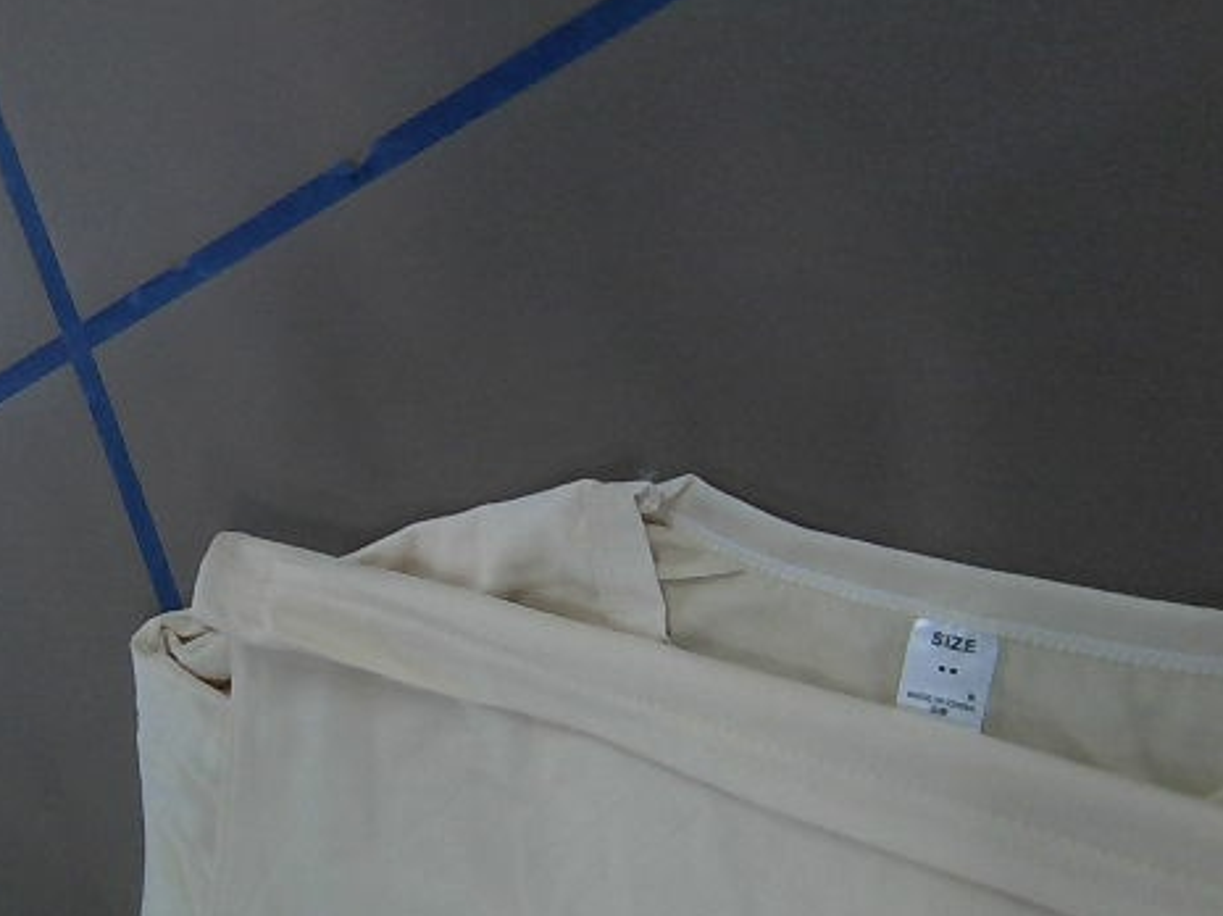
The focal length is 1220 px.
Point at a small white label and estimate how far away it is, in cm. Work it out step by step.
Pixel: (945, 677)
Endpoints: (936, 717), (959, 628)
Span in pixels = √((959 − 936)² + (717 − 628)²) = 92 px
Physical span ≈ 2.3 cm
Depth = focal length × physical span / span in pixels = 1220 × 2.3 / 92 = 30.5 cm
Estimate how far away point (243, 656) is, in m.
0.400
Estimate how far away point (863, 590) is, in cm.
31.1
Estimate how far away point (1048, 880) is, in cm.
28.9
